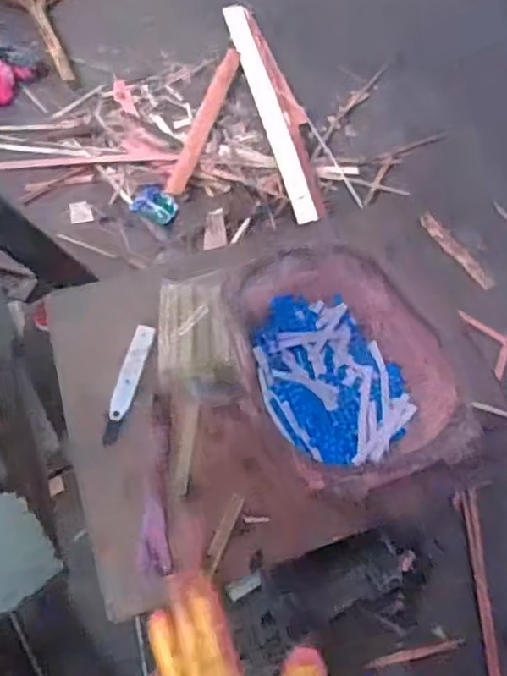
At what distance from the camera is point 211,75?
2310mm

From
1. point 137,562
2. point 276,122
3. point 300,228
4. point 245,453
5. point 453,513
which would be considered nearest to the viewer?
point 137,562

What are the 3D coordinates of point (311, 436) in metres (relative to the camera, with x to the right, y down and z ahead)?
(0.067, 0.114, 0.764)

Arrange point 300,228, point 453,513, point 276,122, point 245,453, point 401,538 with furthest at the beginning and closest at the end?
1. point 276,122
2. point 300,228
3. point 453,513
4. point 401,538
5. point 245,453

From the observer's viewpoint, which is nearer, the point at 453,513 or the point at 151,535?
the point at 151,535

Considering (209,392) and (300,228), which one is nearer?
(209,392)

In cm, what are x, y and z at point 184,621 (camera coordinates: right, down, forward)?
(-5.4, 21.8, 50.4)

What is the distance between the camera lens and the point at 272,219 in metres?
2.00

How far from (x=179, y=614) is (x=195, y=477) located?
24.6 centimetres

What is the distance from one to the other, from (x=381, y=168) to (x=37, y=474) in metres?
1.50

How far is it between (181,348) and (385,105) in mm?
1850

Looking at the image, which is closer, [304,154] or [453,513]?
[453,513]

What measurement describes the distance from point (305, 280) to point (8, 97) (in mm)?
1786

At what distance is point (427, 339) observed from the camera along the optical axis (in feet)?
2.52

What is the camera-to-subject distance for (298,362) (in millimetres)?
817

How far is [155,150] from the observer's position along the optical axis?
209.8 cm

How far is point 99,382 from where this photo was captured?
78.8 centimetres

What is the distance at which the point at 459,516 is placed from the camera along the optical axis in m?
1.57

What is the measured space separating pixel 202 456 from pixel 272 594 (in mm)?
253

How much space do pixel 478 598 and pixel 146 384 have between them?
109.9cm

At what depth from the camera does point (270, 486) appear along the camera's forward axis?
2.478ft

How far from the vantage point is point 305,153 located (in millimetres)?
2085

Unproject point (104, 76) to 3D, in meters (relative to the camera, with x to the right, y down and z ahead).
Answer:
(-0.532, -0.934, 2.278)
